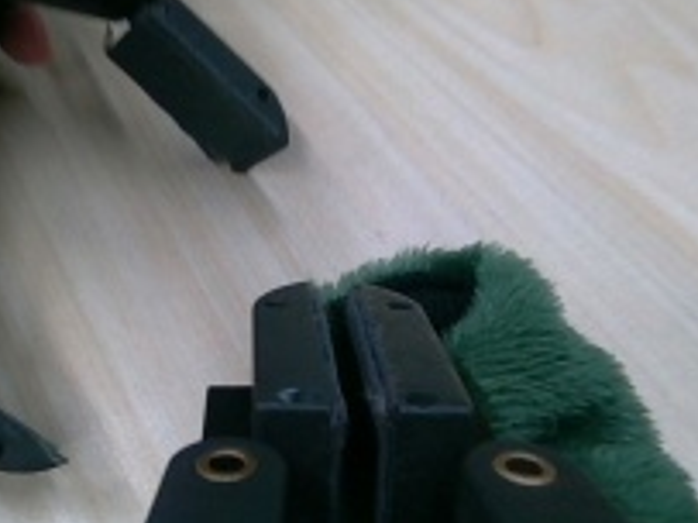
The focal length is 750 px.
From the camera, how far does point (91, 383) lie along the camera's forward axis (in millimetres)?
149

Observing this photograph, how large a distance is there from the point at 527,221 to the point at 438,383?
0.10 m

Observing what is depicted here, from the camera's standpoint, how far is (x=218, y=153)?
0.18 meters

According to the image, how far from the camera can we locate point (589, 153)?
0.18 meters

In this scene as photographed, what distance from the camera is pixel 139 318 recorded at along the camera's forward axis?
158 millimetres

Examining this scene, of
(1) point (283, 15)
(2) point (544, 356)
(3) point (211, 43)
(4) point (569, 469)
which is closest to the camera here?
(4) point (569, 469)

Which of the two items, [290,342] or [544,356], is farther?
[544,356]

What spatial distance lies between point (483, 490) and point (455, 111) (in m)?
0.13

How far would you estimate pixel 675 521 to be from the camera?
9.8 centimetres

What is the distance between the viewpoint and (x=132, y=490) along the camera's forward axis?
13.7 cm

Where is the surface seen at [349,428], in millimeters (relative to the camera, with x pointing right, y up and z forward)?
(0, -19, 87)

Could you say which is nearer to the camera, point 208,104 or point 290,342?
point 290,342

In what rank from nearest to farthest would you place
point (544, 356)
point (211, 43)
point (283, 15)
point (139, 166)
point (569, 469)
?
point (569, 469), point (544, 356), point (211, 43), point (139, 166), point (283, 15)

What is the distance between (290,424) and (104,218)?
0.11m

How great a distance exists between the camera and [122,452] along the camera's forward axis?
0.14 metres

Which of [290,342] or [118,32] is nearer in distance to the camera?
[290,342]

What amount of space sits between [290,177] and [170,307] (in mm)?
43

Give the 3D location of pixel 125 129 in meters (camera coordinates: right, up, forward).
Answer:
(-0.058, 0.034, 0.189)

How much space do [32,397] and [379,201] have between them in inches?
3.44

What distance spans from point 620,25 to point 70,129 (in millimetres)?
144

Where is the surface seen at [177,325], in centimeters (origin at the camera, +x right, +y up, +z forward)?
(-3.7, -1.4, 15.7)

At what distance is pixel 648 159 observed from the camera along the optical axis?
0.584 ft

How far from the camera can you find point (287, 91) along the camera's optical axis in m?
0.19
